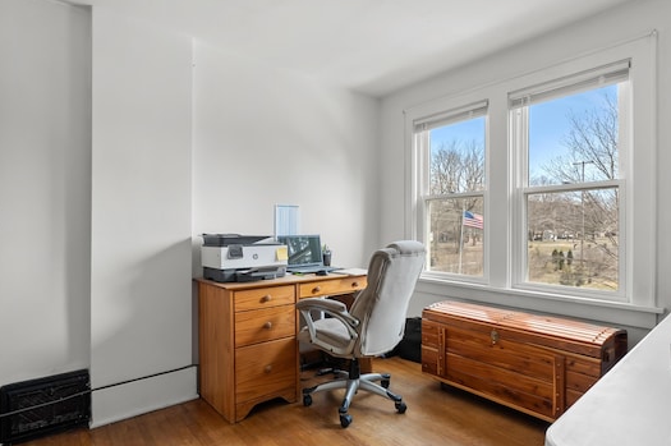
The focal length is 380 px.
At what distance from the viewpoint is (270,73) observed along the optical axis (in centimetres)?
318

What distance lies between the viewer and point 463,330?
2.45m

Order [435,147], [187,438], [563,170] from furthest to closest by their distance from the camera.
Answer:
[435,147] > [563,170] > [187,438]

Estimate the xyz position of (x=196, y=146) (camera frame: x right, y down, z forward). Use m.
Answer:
(-0.98, -0.54, 2.82)

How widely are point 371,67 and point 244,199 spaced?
149cm

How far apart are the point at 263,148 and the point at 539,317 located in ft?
7.80

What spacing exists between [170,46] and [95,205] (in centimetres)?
114

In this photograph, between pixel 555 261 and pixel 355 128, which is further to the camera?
pixel 355 128

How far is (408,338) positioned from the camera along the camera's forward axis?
327cm

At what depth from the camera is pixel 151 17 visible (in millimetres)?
2487

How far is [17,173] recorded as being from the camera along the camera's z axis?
2227mm

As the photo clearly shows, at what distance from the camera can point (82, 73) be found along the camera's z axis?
95.2 inches

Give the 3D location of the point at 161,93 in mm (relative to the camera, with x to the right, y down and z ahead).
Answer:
(-1121, -835, 2601)

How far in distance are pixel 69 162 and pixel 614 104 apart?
3320 mm

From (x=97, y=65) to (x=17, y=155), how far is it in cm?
67

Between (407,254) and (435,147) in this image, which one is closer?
(407,254)

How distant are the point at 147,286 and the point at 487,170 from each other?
2.55 metres

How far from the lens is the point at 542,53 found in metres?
2.57

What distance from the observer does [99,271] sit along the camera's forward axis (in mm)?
2356

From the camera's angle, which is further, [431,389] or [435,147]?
[435,147]

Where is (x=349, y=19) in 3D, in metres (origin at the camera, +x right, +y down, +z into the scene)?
(0.10, -1.27, 2.44)

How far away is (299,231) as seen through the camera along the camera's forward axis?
10.9 feet

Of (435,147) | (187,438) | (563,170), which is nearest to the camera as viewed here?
(187,438)
